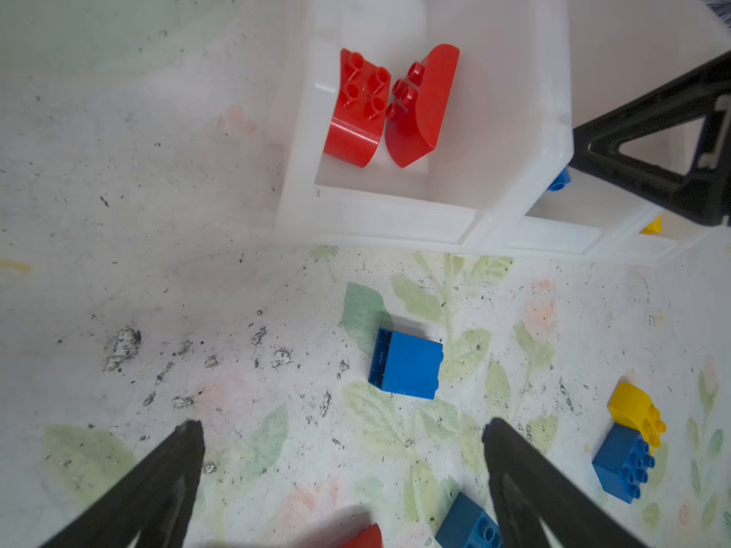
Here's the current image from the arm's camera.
The sideways direction that takes the gripper toward the blue brick at pixel (406, 362) is right.
As the camera sees it, getting the red lego at pixel (357, 118) to the blue brick at pixel (406, 362) takes a move of 2.8 centimetres to the right, 12.4 centimetres down and 0.9 centimetres forward.
